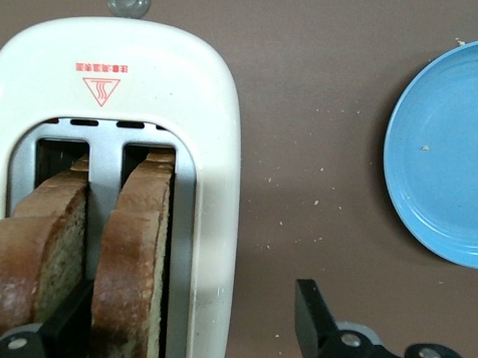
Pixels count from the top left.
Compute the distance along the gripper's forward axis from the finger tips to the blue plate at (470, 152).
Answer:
18.8 centimeters
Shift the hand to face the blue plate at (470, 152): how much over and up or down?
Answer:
right by 23.3 centimeters, up by 3.9 centimeters
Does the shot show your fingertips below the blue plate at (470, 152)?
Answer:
yes
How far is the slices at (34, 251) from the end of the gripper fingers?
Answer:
6.8 centimeters
